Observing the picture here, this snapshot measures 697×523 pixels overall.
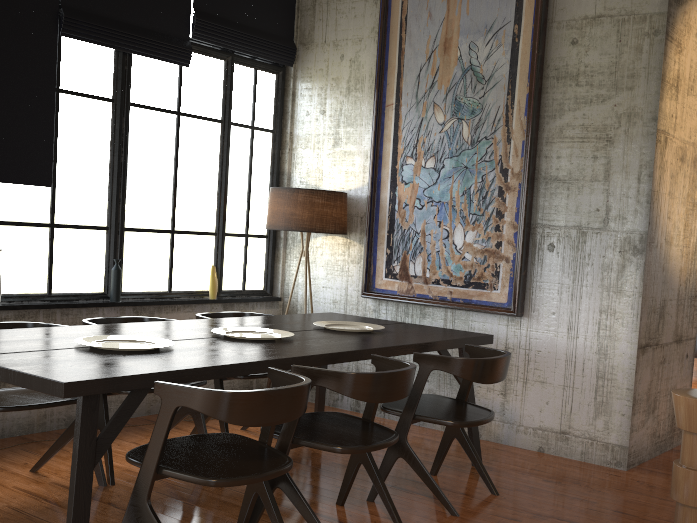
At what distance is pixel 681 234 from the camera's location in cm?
729

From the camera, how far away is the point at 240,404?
3.90 m

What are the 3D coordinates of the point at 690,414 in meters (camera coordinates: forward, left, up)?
(4.55, -1.81, -0.81)

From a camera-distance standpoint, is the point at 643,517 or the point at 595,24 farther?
the point at 595,24

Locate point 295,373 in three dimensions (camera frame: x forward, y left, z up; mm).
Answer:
(4704, 280, -595)

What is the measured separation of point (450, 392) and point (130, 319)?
9.38 ft

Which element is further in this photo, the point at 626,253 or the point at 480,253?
the point at 480,253

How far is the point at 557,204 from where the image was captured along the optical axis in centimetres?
713

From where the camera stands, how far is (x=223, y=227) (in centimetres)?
839

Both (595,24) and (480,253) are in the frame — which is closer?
(595,24)

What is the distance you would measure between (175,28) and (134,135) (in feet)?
3.26

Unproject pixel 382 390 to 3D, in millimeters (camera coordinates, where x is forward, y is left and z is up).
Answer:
(4670, -180, -684)

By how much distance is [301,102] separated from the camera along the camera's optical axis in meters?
8.86

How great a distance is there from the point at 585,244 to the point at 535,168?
0.77 metres

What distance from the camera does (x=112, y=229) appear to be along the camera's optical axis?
24.4 feet

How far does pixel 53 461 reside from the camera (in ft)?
20.2

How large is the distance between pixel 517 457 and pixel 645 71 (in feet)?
10.4

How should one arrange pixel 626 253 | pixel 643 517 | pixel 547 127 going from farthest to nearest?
pixel 547 127, pixel 626 253, pixel 643 517

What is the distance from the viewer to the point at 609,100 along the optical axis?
687 cm

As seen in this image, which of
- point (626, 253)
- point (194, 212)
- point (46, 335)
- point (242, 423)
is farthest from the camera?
point (194, 212)

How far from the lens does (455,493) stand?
19.3ft

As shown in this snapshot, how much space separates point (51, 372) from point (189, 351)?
0.99 meters

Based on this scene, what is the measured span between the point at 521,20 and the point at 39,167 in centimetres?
397
